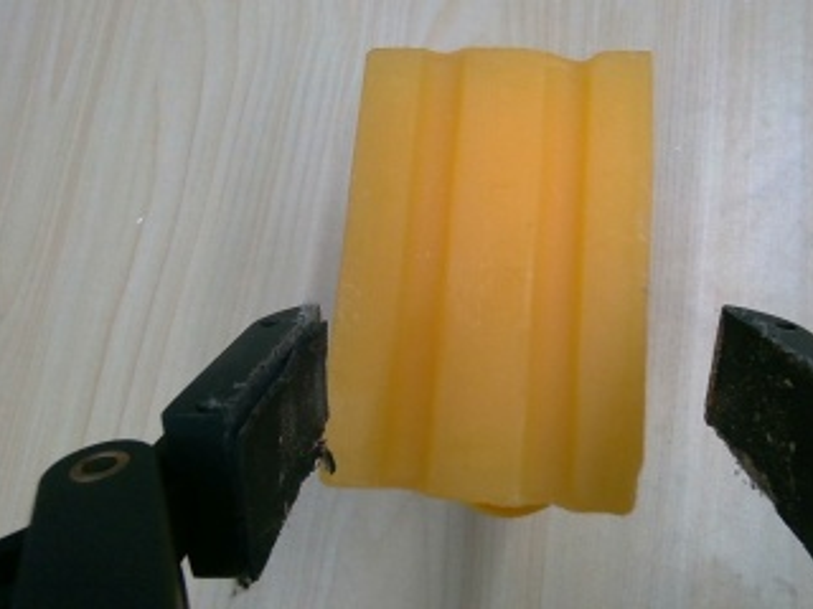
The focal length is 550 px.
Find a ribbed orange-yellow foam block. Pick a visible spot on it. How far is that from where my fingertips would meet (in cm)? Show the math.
Where the fingertips would meet: at (517, 341), depth: about 11.4 cm
Ribbed orange-yellow foam block: at (486, 381), depth: about 11.9 cm
Forward = object depth - fingertip depth = 11.9 - 11.4 = 0.5 cm
Right of the fingertips: about -0.6 cm
Down from the fingertips: about 0.9 cm
Total distance = sqrt(forward^2 + right^2 + down^2) = sqrt(0.5^2 + (-0.6)^2 + 0.9^2) = 1.2 cm
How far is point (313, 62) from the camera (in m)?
0.235
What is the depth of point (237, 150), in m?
0.231
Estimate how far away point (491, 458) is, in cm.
11.7
